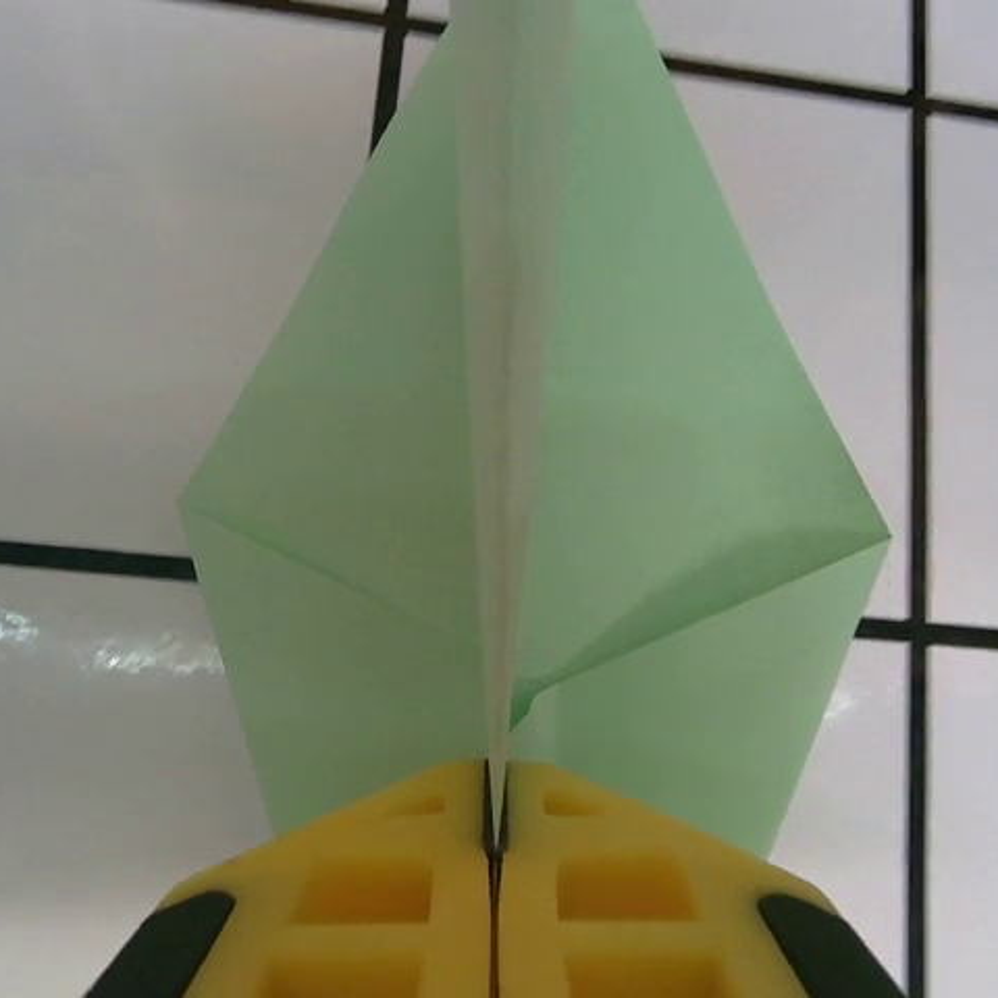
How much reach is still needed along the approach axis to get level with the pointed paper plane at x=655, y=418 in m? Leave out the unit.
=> 0.059
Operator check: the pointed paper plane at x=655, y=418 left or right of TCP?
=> right
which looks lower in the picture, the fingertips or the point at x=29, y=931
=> the point at x=29, y=931
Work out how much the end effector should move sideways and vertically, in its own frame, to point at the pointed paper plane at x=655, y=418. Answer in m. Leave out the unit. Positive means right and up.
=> 0.026, 0.025
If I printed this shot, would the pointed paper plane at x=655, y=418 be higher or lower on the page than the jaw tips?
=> higher
